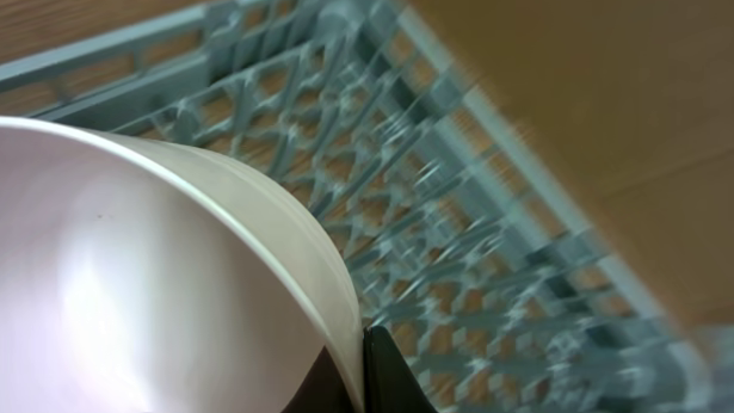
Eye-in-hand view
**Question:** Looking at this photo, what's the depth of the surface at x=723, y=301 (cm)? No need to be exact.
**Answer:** 44 cm

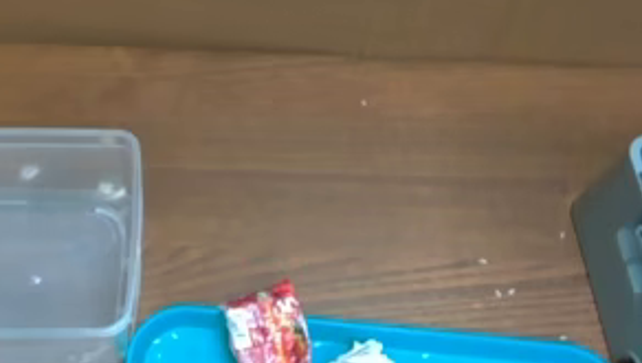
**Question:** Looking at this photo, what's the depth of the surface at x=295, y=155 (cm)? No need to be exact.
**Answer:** 74 cm

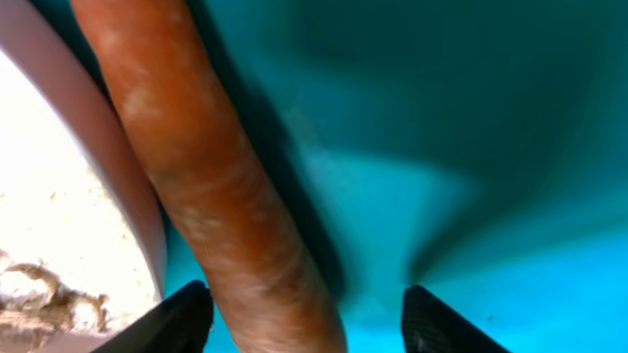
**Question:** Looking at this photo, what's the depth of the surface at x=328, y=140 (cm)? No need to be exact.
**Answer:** 8 cm

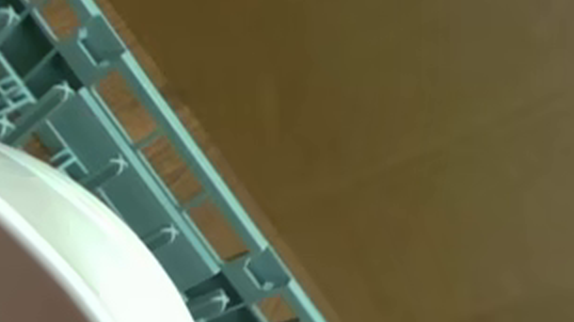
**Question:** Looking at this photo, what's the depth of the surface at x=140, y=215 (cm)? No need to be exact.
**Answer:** 42 cm

